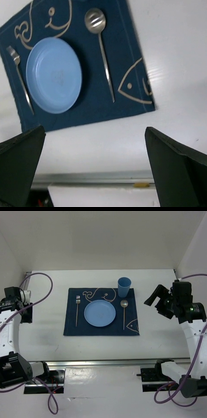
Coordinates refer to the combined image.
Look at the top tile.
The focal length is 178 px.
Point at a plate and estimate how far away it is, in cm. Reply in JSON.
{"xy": [53, 74], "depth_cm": 49.9}
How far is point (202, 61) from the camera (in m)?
0.32
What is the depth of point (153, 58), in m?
0.36
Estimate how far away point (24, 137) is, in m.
0.11
